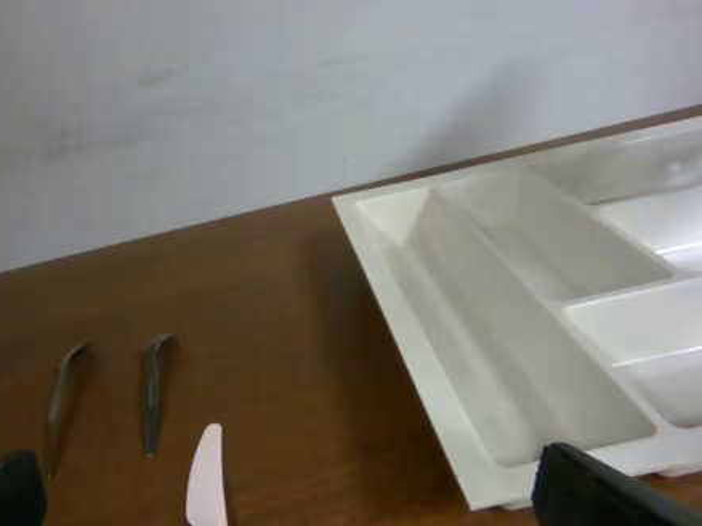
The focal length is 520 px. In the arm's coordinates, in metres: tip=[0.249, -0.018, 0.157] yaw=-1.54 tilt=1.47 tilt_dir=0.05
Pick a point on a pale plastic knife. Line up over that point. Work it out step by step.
Pale plastic knife: pixel (204, 502)
Where the gripper would land: below the image
Gap right in the image ≈ -0.081 m
Gap up in the image ≈ 0.120 m
Image right, in the arm's axes = (cos(yaw), sin(yaw)) = (cos(-1.54), sin(-1.54)) = (0.031, -1.000)
Image up, in the arm's axes = (-sin(yaw), cos(yaw)) = (1.000, 0.031)
Move = gap right * image right + gap up * image up = -0.081 * (0.031, -1.000) + 0.120 * (1.000, 0.031) = (0.117, 0.085) m
New position = tip + move = (0.249, -0.018) + (0.117, 0.085) = (0.366, 0.067) m
Distance to move = sqrt(0.117^2 + 0.085^2) = 0.145 m
Lined up before moving (within 0.02 m)? 0.145 >= 0.02, so no
